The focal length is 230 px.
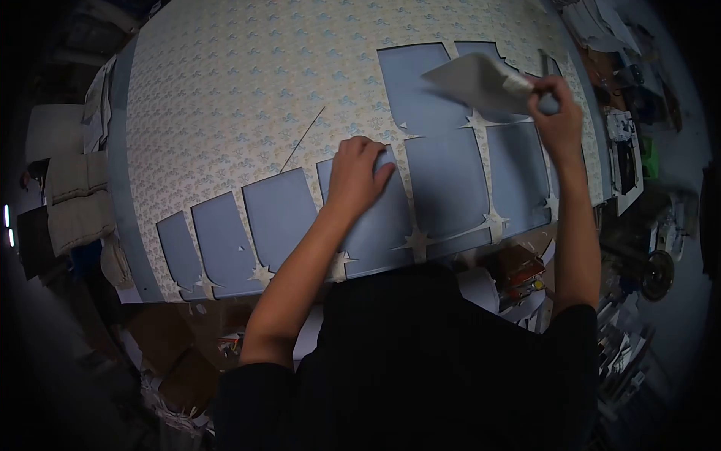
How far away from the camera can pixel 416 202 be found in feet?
1.521

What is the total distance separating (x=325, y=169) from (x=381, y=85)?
0.213 metres

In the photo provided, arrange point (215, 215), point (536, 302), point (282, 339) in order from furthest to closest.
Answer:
point (536, 302) → point (215, 215) → point (282, 339)

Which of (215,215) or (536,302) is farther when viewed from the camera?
(536,302)

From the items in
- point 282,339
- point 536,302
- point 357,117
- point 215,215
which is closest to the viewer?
point 282,339

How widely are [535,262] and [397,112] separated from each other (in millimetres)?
1281

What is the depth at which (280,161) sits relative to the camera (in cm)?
45.7

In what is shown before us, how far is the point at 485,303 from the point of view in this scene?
3.349 ft

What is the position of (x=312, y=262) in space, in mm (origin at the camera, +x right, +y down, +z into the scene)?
(-73, 57, 348)

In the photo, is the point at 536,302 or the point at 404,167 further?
the point at 536,302

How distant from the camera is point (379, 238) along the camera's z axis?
1.607ft

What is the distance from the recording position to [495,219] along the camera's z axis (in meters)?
0.461

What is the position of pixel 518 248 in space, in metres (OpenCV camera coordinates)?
(0.992, 0.150, 1.225)

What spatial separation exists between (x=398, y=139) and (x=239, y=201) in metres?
0.376

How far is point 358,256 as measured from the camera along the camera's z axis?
0.506 meters

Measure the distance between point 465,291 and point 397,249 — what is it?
2.465 feet

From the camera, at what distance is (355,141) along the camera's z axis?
380 mm

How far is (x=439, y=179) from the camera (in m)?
0.457

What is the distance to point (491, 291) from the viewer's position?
41.64 inches

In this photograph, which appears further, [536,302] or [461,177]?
[536,302]

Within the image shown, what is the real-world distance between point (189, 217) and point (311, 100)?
43.1cm

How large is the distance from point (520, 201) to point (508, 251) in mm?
1003

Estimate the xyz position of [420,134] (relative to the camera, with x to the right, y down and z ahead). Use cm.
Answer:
(12.2, -18.5, 44.0)
